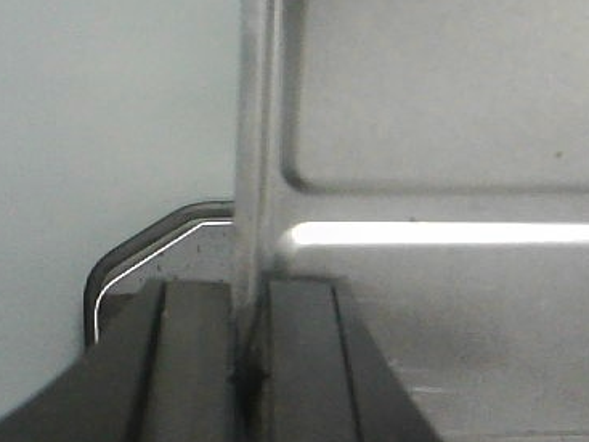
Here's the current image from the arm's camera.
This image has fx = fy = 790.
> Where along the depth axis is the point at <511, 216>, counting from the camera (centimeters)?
~13.5 cm.
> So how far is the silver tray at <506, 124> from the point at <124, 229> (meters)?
~0.870 m.
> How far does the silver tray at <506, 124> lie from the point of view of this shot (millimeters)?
~129 mm.
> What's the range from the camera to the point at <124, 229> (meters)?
~0.964 m.
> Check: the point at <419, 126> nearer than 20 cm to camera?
Yes.
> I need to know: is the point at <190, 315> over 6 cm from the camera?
Yes.
